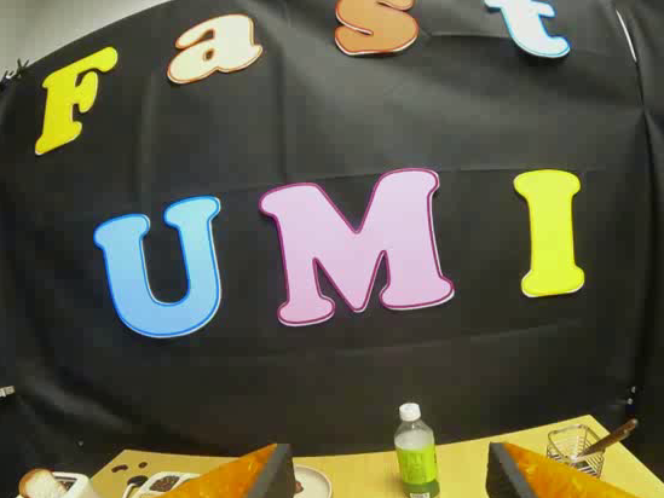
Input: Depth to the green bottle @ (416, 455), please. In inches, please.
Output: Looks like 19.3 inches.
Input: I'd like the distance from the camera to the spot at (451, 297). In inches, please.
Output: I'd estimate 30.7 inches.
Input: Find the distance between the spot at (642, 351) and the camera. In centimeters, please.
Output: It's 75.7 centimeters away.
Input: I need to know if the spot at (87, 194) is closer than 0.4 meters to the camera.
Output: no
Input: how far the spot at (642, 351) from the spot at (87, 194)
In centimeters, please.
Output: ~148.7 centimeters
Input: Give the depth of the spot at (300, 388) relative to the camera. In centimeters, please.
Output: Estimated at 79.5 centimeters.
